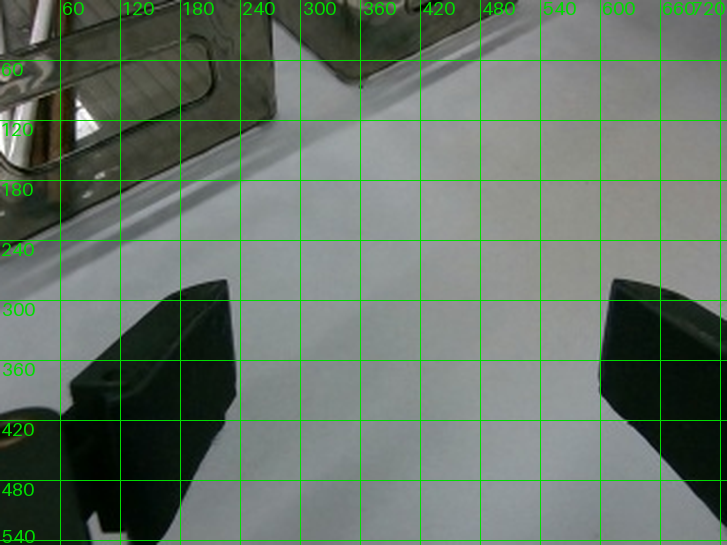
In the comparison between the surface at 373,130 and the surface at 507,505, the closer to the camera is the surface at 507,505.
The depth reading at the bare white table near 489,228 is 23.3 cm.
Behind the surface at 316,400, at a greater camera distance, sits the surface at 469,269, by 3.4 cm.
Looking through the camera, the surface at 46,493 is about 5.3 cm away.
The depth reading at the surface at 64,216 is 21.1 cm.
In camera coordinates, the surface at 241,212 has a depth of 22.6 cm.
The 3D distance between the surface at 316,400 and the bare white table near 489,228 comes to 11.4 cm.
